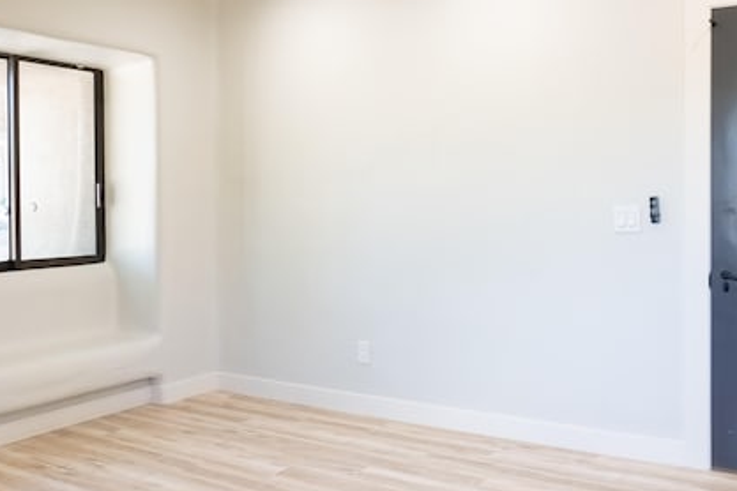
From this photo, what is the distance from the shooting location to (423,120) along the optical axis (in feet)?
13.4

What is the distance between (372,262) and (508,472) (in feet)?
4.86

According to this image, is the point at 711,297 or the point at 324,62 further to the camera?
the point at 324,62

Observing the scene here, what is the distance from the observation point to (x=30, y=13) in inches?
156

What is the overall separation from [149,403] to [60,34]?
2335mm

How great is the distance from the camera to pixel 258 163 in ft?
15.8

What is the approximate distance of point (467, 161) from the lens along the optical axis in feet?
13.0

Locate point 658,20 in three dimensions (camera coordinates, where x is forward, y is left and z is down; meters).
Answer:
(3.37, -1.39, -1.08)

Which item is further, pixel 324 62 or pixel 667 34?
pixel 324 62

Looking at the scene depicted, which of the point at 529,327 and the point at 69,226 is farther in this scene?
the point at 69,226

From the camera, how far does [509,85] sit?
3786mm

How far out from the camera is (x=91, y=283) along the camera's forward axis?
4874mm

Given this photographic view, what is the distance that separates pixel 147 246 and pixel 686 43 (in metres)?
3.41

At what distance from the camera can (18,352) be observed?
4396mm

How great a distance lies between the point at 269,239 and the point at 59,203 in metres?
1.38

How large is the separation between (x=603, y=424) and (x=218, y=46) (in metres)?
3.44

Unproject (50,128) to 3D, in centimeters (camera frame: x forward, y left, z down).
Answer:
(475, 205, -76)

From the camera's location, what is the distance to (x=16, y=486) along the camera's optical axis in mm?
3413

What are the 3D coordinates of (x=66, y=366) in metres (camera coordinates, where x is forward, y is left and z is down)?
(4.24, 1.71, 0.68)

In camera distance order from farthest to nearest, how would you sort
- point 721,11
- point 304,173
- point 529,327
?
point 304,173, point 529,327, point 721,11

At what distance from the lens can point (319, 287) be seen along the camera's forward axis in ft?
15.1

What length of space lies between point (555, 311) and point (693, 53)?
1.43 metres

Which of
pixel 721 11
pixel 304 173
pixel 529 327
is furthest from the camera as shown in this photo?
pixel 304 173
